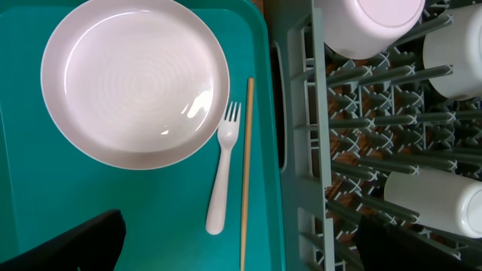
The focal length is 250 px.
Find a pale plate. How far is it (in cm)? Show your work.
Location: (134, 74)
Edges: (41, 84), (228, 84)
Span in the image = 228 - 41 = 187 px
Physical span: about 18.6 cm
Depth = focal length * physical span / span in the image = 250 * 18.6 / 187 = 24.9 cm
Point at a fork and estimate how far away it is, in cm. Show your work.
Location: (228, 130)
Edges: (212, 234), (232, 102)
Span in the image = sqrt((232 - 212)^2 + (234 - 102)^2) = 134 px
Physical span: about 16.0 cm
Depth = focal length * physical span / span in the image = 250 * 16.0 / 134 = 29.9 cm
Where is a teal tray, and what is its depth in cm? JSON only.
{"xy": [61, 187], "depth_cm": 26.0}
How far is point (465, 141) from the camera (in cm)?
36.0
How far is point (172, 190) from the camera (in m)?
0.286
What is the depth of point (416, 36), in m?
0.296
